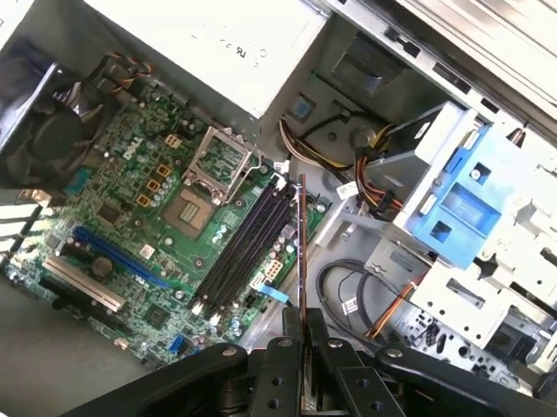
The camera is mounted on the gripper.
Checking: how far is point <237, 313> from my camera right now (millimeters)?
approx. 363 millimeters

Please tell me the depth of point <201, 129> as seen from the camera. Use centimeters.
approx. 35.2 centimeters

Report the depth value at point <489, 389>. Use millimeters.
approx. 88 millimeters

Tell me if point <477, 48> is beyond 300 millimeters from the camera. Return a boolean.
false

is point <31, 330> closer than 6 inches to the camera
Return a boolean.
false

